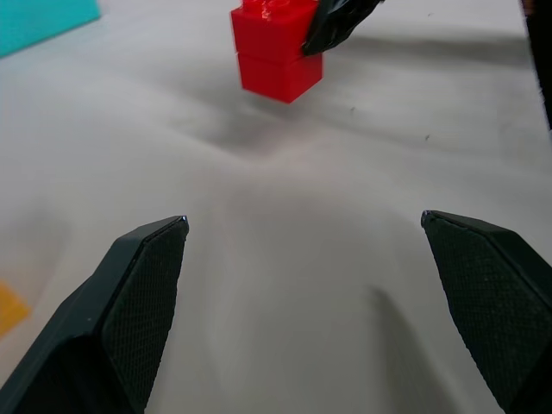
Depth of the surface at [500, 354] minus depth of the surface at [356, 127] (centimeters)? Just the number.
-13.3
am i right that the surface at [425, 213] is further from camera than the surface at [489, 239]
yes
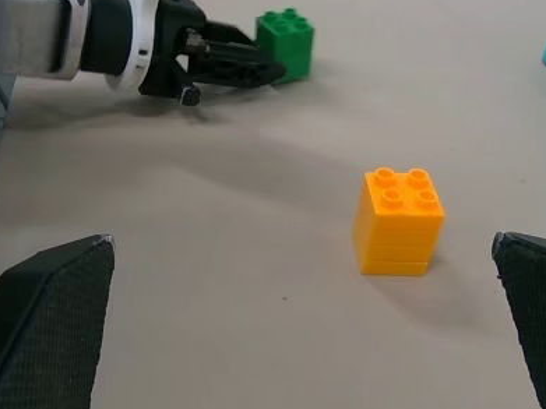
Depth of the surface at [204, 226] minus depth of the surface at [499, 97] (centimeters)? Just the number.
-14.0
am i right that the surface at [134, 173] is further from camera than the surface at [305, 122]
no
